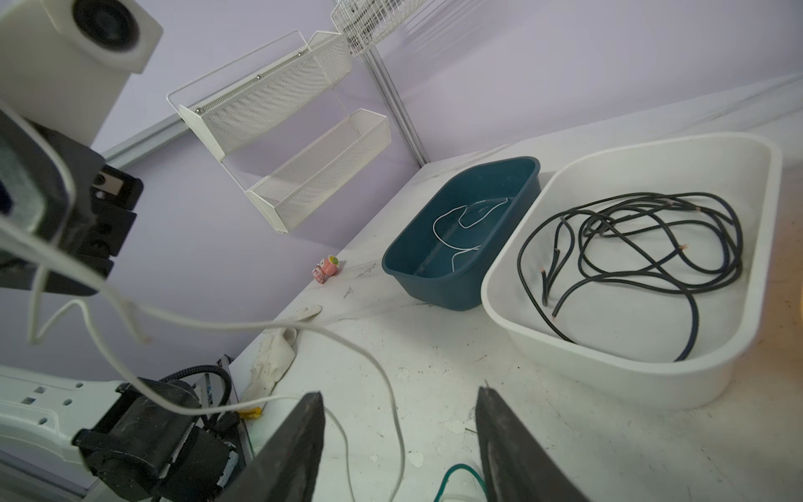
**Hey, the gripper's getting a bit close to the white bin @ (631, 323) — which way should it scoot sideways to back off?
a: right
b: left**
b

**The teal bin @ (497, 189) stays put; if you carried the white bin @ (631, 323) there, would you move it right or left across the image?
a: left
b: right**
a

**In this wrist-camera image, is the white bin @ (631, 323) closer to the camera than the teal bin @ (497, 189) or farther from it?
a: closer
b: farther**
a

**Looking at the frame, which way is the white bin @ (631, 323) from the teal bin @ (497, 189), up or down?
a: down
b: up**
a

